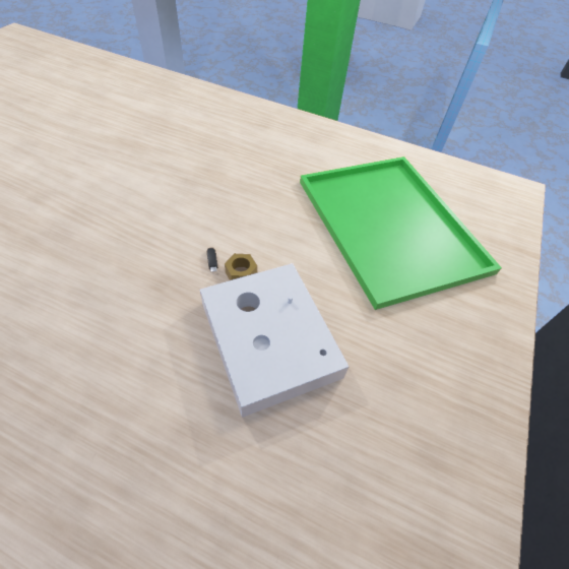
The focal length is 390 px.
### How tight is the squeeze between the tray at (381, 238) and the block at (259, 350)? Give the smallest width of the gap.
3.3 inches.

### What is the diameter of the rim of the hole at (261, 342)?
0.8 inches.

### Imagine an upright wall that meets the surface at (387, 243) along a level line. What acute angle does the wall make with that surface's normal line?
0 degrees.

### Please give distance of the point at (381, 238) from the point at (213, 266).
10.1 inches.

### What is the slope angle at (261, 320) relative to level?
0 degrees.

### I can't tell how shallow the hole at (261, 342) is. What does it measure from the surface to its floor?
0.3 inches.

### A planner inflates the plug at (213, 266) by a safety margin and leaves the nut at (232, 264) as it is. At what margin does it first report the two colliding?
0.4 inches.

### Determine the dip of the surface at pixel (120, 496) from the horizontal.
0 degrees.

